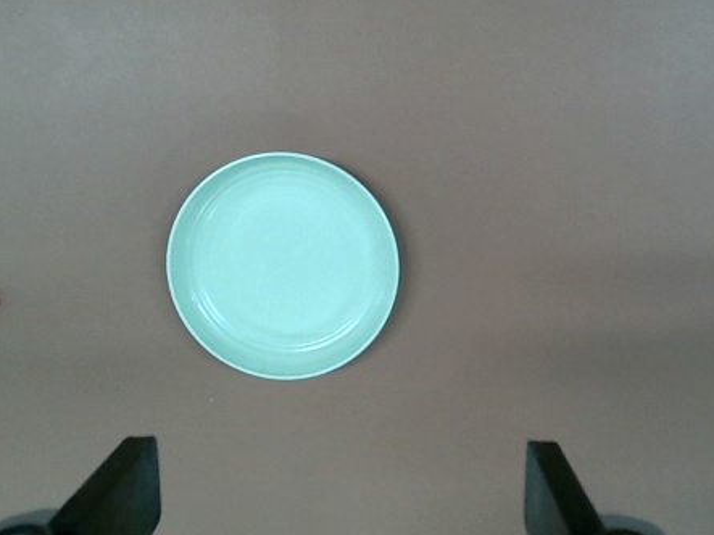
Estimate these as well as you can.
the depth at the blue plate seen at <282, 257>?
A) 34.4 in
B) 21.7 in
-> B
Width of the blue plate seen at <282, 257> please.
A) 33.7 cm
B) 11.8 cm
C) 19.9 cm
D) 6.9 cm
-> C
